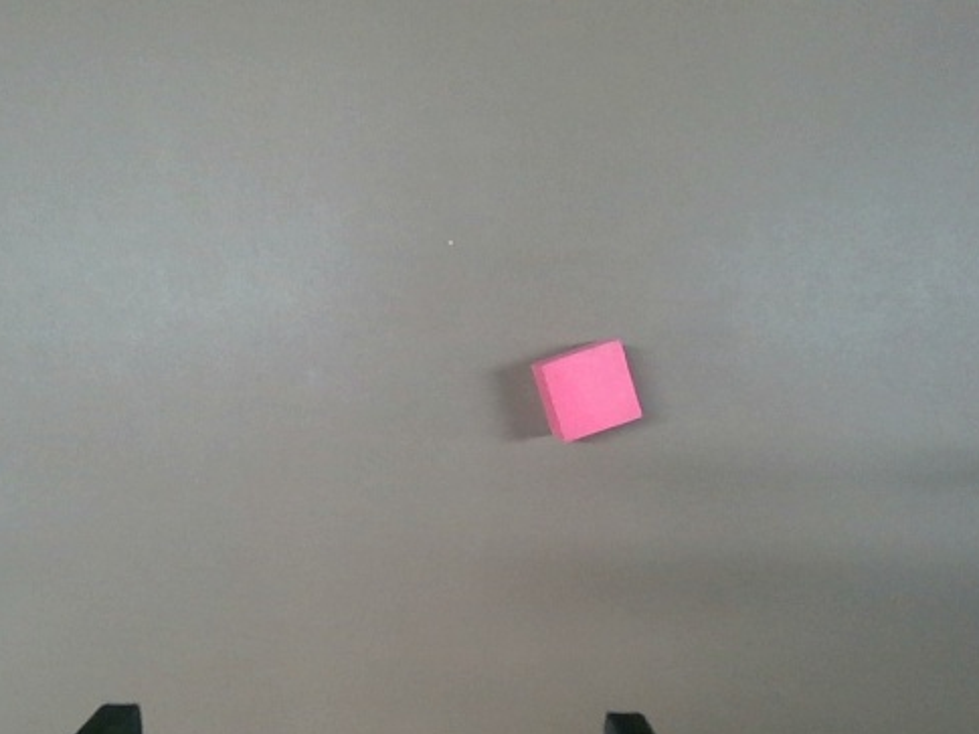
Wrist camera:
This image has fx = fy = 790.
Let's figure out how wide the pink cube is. 0.065 m
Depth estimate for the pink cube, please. 0.570 m
